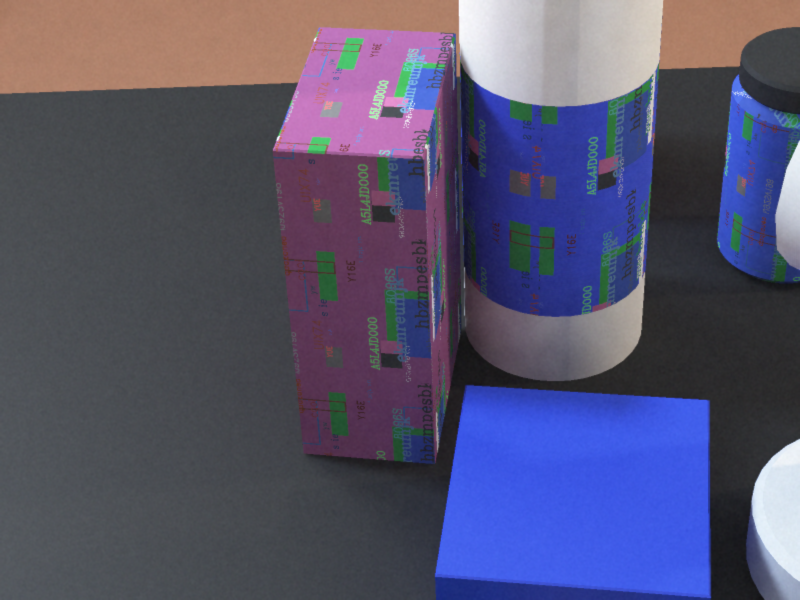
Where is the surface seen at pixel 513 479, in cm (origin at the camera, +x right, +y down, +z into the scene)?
(4.6, 7.3, 68.5)

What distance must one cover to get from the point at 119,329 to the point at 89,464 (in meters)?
0.097

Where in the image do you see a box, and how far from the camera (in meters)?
(577, 498), 0.676 meters

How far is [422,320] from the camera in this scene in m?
0.717

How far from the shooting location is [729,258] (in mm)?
868

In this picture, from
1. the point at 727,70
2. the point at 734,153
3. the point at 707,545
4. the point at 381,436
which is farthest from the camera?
the point at 727,70

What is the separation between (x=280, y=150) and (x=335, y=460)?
0.168 m

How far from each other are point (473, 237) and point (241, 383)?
0.134m

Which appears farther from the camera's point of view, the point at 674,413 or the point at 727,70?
the point at 727,70

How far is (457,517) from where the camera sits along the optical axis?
670mm

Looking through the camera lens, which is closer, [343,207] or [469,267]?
[343,207]

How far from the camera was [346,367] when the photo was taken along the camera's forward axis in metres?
0.741

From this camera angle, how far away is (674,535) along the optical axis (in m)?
0.658

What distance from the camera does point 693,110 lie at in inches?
39.06

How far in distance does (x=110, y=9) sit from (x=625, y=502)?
208.8 centimetres

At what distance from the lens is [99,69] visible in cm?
248.1

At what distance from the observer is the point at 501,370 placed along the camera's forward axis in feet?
2.688

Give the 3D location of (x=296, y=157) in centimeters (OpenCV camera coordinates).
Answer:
(-4.1, -5.7, 67.4)
